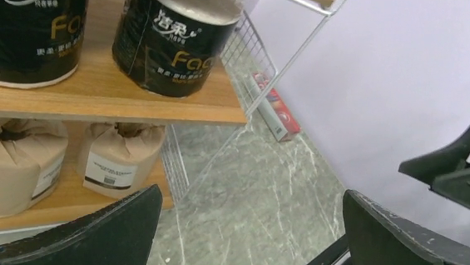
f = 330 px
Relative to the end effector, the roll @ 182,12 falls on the left.
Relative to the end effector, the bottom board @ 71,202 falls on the left.
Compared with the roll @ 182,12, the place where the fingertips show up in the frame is lower.
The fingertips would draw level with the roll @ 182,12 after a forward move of 17.4 cm.
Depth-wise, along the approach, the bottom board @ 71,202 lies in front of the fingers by 15.6 cm.
